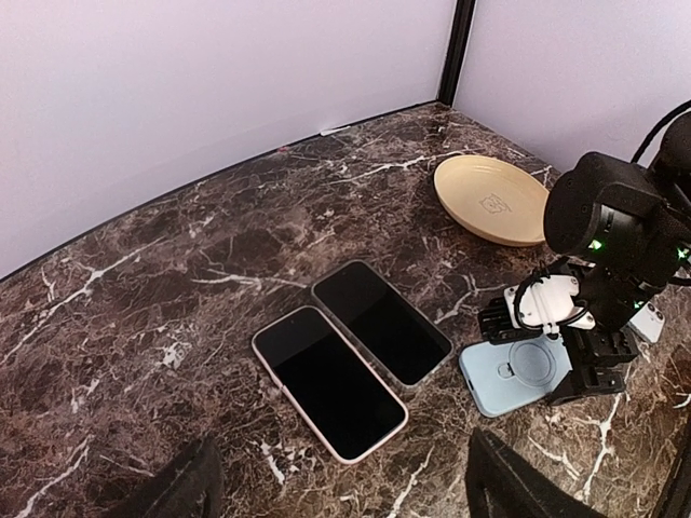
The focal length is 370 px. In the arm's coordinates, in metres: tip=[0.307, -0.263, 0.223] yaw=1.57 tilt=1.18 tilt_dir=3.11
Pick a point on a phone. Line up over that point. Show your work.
Phone: pixel (353, 412)
Spot straight below the gripper: (325, 514)
Error right in the image ≈ 0.022 m
Error up in the image ≈ 0.086 m
Image right, in the arm's axes = (cos(yaw), sin(yaw)) = (cos(1.57), sin(1.57)) = (0.001, 1.000)
Image up, in the arm's axes = (-sin(yaw), cos(yaw)) = (-1.000, 0.001)
Move = error right * image right + error up * image up = 0.022 * (0.001, 1.000) + 0.086 * (-1.000, 0.001) = (-0.086, 0.022) m
New position = tip + move = (0.307, -0.263) + (-0.086, 0.022) = (0.221, -0.241) m
Distance to move = sqrt((-0.086)^2 + 0.022^2) = 0.089 m
Lined up before the move (within 0.02 m)? 0.089 >= 0.02, so no
